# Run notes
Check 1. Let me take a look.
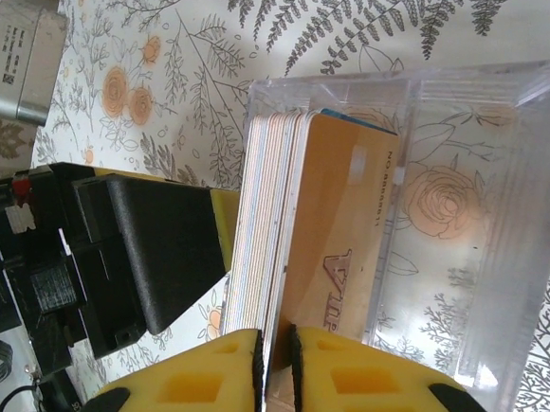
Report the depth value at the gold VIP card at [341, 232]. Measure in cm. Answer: In this image, the depth of the gold VIP card at [341, 232] is roughly 10.6 cm.
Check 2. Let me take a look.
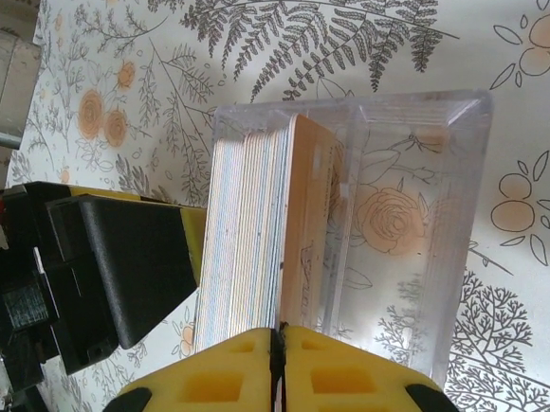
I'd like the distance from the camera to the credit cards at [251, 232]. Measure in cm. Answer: The camera sees the credit cards at [251, 232] at a depth of 11.8 cm.
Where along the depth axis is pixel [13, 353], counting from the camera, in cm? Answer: From the lens, pixel [13, 353] is about 12.5 cm away.
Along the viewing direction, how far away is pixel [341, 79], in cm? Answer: Pixel [341, 79] is at a depth of 16.4 cm.
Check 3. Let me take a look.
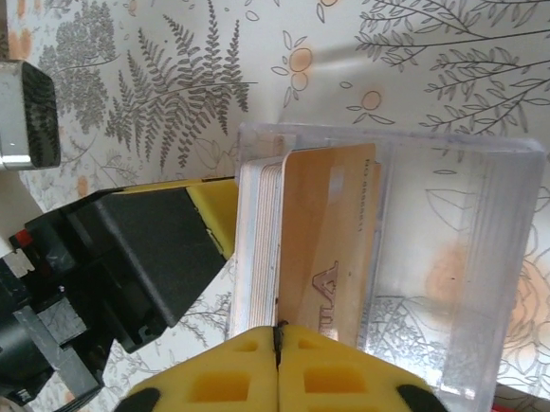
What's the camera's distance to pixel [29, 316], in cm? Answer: The camera depth at pixel [29, 316] is 12.6 cm.
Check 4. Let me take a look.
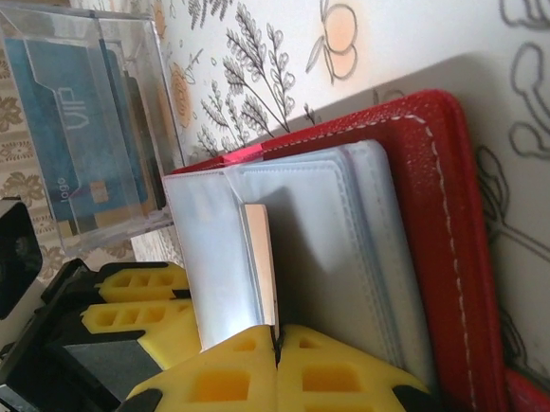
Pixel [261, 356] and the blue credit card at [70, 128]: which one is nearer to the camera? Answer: Between pixel [261, 356] and the blue credit card at [70, 128], the one more in the foreground is pixel [261, 356].
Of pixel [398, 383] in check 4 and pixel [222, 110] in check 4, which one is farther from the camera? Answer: Comparing how far pixel [222, 110] in check 4 and pixel [398, 383] in check 4 are from the camera, the farther is pixel [222, 110] in check 4.
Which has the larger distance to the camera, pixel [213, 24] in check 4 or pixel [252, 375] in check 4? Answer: Of pixel [213, 24] in check 4 and pixel [252, 375] in check 4, the more remote from the camera is pixel [213, 24] in check 4.
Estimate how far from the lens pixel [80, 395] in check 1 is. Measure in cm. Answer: The camera sees pixel [80, 395] in check 1 at a depth of 34.9 cm.
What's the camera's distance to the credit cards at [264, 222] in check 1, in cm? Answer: From the look of it, the credit cards at [264, 222] in check 1 is 9.3 cm from the camera.
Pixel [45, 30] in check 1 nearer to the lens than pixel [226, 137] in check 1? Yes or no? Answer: Yes
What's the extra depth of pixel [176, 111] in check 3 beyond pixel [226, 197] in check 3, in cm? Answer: Relative to pixel [226, 197] in check 3, pixel [176, 111] in check 3 is further back by 7.8 cm.
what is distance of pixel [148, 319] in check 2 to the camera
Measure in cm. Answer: Pixel [148, 319] in check 2 lies at roughly 14.6 cm from the camera.
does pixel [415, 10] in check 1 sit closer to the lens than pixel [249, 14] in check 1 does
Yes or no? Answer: Yes
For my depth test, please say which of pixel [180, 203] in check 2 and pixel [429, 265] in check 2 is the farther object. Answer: Comparing how far pixel [180, 203] in check 2 and pixel [429, 265] in check 2 are from the camera, the farther is pixel [180, 203] in check 2.
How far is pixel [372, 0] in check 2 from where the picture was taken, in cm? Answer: Pixel [372, 0] in check 2 is at a depth of 15.5 cm.
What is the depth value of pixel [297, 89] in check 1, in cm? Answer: In camera coordinates, pixel [297, 89] in check 1 has a depth of 17.8 cm.
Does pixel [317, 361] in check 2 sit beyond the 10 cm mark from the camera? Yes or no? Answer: No
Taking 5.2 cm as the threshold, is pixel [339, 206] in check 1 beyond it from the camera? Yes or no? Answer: Yes
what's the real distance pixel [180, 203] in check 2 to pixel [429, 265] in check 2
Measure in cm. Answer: Straight-line distance, pixel [180, 203] in check 2 to pixel [429, 265] in check 2: 14.9 cm.
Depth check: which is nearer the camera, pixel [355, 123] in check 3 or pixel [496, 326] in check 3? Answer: From the camera's viewpoint, the closer of pixel [355, 123] in check 3 and pixel [496, 326] in check 3 is pixel [496, 326] in check 3.
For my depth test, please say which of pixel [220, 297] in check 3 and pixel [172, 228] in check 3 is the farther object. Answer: From the camera's viewpoint, the farther of pixel [220, 297] in check 3 and pixel [172, 228] in check 3 is pixel [220, 297] in check 3.
